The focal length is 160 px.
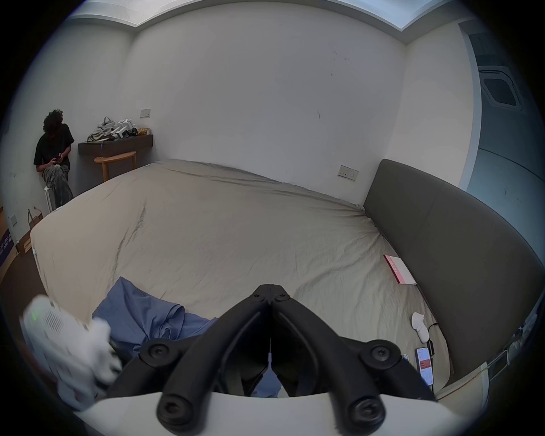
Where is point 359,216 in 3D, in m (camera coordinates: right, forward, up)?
(0.680, 1.150, 0.017)

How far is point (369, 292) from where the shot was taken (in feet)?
1.613

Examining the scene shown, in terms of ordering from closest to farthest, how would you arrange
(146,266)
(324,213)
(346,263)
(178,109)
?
(146,266) → (346,263) → (324,213) → (178,109)

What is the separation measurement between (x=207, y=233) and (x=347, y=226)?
2.607 feet

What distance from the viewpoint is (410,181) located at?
2.446ft

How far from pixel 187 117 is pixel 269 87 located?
80.3cm

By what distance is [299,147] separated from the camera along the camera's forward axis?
124.4 centimetres

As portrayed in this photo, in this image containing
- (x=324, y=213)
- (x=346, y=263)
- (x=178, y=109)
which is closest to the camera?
(x=346, y=263)

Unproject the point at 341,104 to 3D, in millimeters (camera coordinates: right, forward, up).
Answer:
(557, 1023, 924)

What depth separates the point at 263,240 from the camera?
0.633 metres

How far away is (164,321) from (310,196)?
119.2cm

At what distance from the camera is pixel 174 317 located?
0.272 m

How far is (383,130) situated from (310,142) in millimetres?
678

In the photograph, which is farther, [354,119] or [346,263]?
[354,119]

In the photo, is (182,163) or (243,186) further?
(182,163)

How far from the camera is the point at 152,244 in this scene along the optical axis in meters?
0.452

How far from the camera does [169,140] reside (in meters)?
1.310

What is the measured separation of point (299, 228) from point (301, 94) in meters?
1.079

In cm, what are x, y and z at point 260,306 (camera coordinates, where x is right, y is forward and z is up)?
(-0.7, 8.1, -4.9)

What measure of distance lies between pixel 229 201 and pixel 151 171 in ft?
2.546

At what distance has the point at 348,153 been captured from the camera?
1204 mm

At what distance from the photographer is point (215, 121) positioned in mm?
1205
